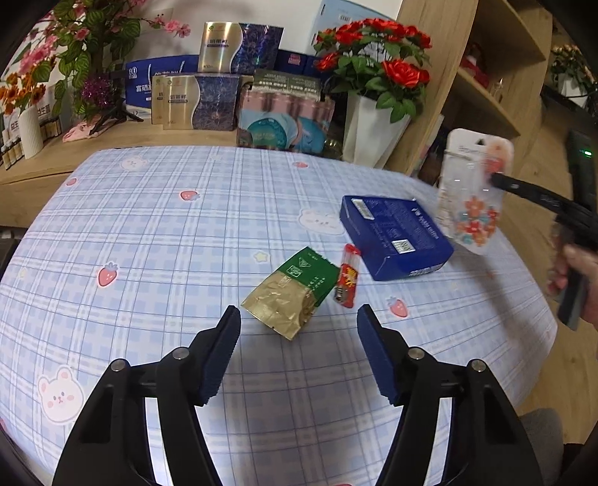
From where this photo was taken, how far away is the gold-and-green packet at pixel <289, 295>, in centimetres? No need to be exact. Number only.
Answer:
21
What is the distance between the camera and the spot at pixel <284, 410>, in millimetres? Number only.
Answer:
145
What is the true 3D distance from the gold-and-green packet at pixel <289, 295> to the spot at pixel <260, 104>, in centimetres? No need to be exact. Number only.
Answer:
39
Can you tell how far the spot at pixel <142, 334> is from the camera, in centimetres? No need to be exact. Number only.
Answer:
15
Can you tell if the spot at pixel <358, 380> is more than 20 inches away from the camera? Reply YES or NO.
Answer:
NO
